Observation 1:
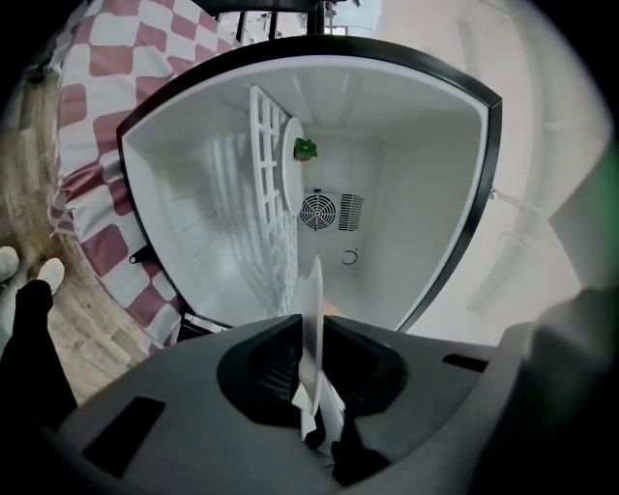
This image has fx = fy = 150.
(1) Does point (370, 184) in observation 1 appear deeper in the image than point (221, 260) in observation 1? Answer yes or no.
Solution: no
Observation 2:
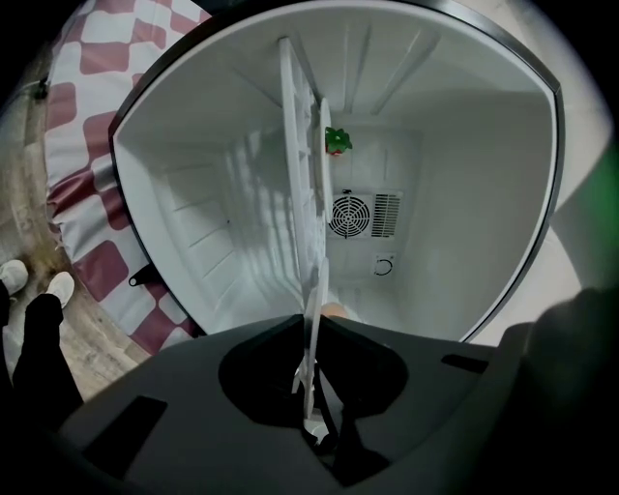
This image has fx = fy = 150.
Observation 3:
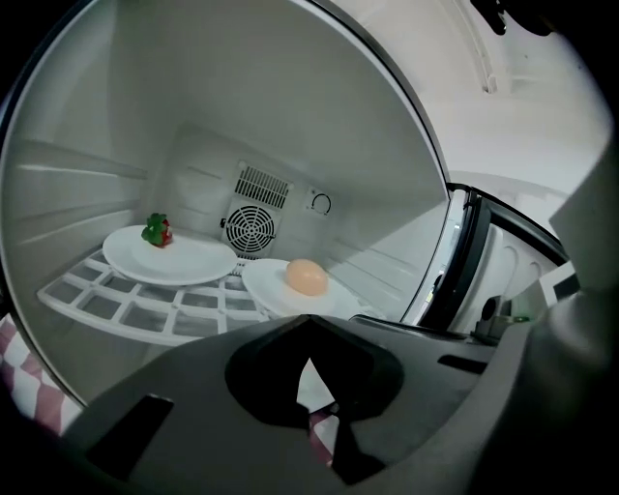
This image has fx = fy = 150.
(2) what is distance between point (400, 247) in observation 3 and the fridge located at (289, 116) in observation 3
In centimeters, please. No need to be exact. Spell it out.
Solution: twenty-two centimetres
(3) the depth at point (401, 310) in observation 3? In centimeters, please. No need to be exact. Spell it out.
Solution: eighteen centimetres
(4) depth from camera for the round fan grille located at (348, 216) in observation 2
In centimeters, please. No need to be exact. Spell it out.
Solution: twenty-six centimetres
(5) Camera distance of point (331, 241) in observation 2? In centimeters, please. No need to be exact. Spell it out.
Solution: thirty-one centimetres
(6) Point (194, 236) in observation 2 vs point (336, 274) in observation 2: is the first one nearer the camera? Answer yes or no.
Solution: yes
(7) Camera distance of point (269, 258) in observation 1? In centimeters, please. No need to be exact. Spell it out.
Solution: seventeen centimetres
